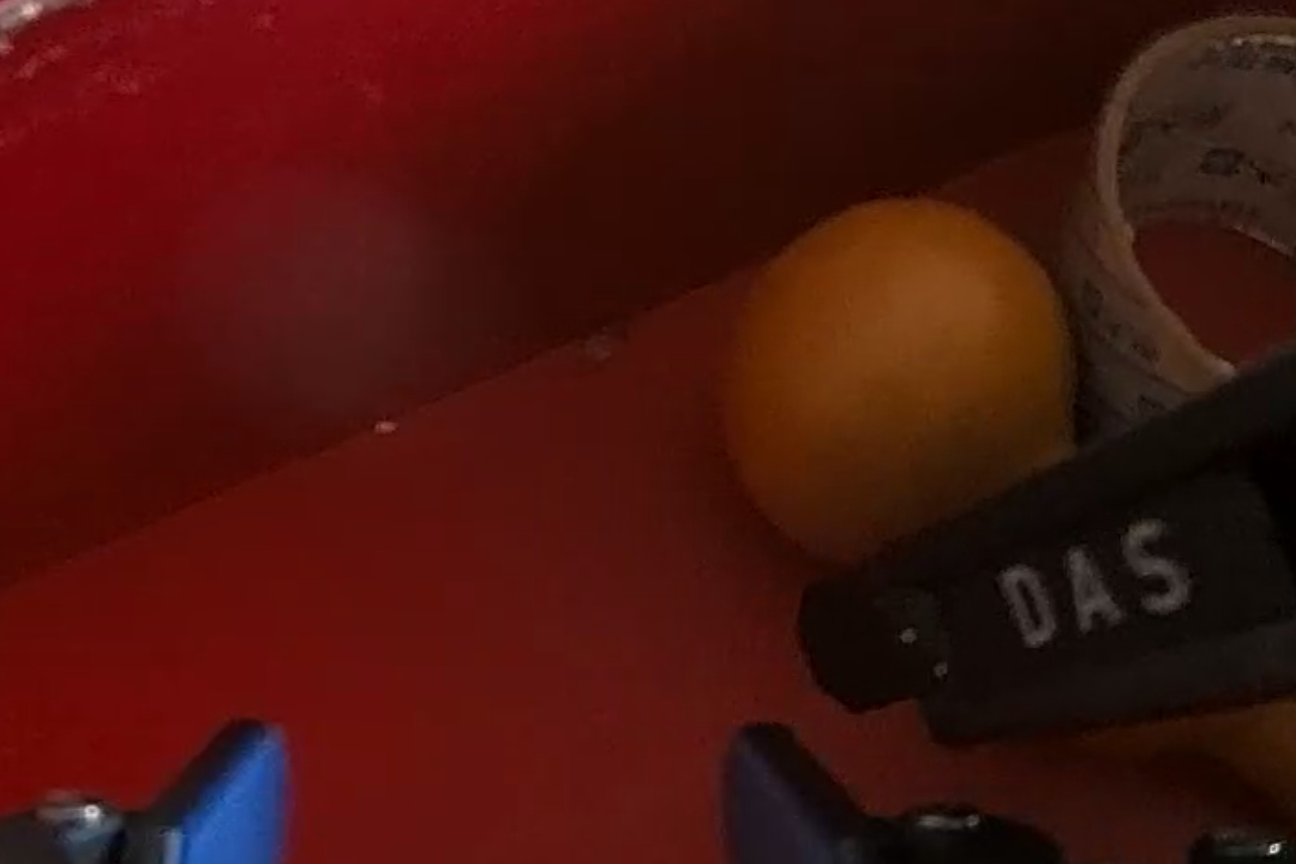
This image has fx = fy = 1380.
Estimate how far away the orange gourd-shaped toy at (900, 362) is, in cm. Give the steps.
Physical span: about 5.2 cm
Edges: (723, 445), (1055, 291)
Apparent span = sqrt((1055 - 723)^2 + (445 - 291)^2) = 366 px
Depth = focal length * physical span / apparent span = 1380 * 5.2 / 366 = 19.6 cm
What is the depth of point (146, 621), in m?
0.21
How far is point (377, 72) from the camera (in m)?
0.16
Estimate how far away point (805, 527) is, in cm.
19.0
